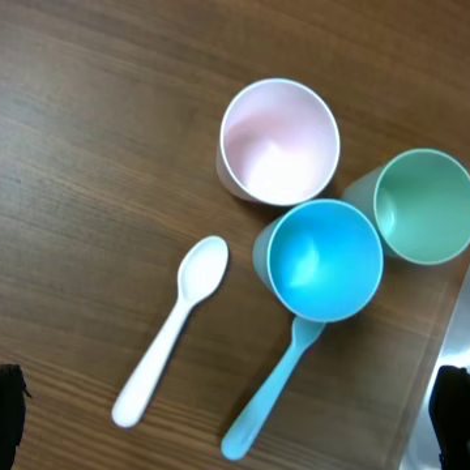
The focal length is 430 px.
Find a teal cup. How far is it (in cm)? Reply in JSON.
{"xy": [417, 196], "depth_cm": 33.3}
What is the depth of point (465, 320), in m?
0.359
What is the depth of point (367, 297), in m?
0.264
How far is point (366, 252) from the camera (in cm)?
27.7
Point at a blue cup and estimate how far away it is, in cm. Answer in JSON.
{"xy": [317, 252], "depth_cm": 33.6}
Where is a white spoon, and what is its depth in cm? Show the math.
Location: (201, 269)
Edges: (127, 427), (217, 236)
Apparent size = √((217 − 127)² + (427 − 236)²) = 211 px
True size ≈ 16.0 cm
Depth = focal length × true size ÷ apparent size = 430 × 16.0 ÷ 211 = 32.6 cm
